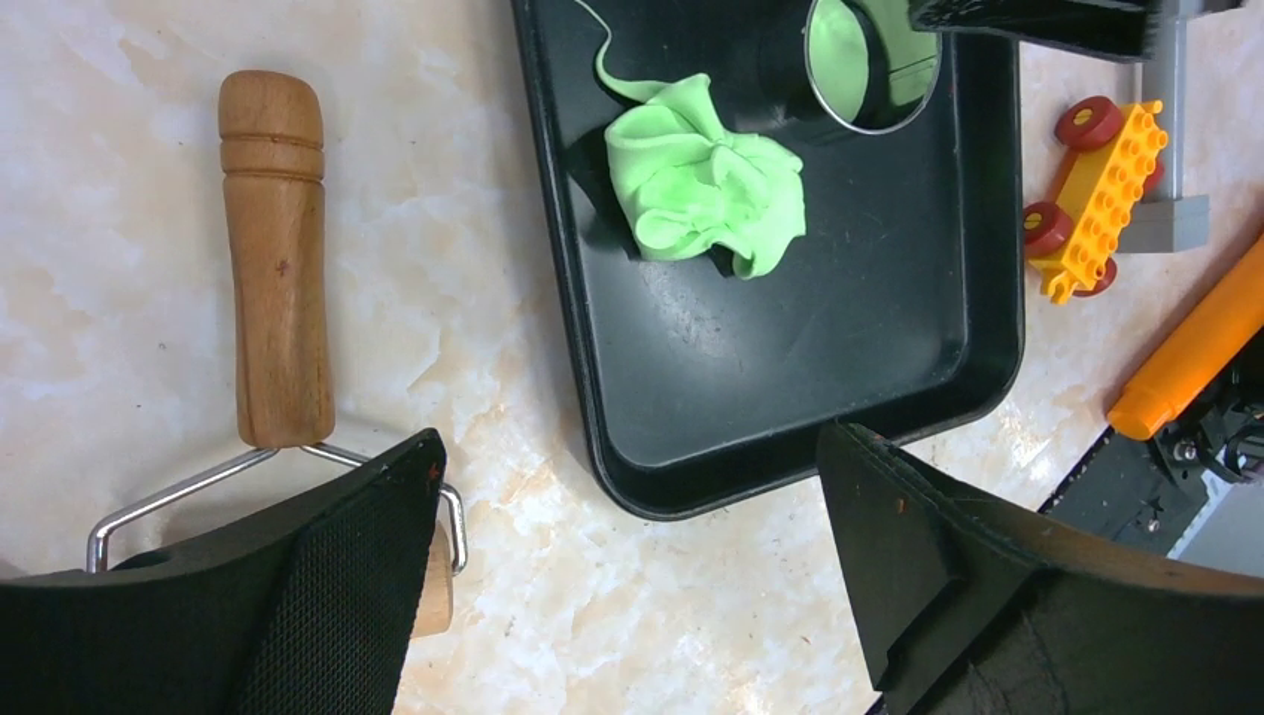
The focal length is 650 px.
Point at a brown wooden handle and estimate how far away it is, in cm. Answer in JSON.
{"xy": [270, 107], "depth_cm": 19.0}
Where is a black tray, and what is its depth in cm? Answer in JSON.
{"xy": [871, 335], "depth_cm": 32.3}
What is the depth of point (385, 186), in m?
0.23
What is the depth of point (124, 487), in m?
0.21
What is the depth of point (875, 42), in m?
0.29
